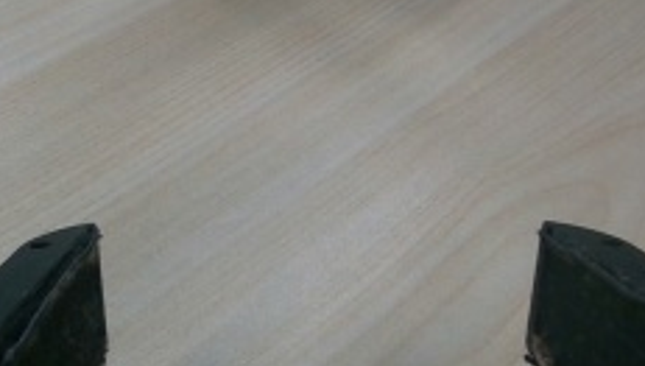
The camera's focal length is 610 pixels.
Operator: Is point (356, 113) out past 20 inches from the camera?
Robot: No.
Operator: Next: depth of point (221, 1) minus depth of point (342, 205). Use inches.
Robot: Approximately 1.6 inches.
Operator: Say the depth of point (342, 135). Use inches.
Robot: Approximately 6.4 inches.
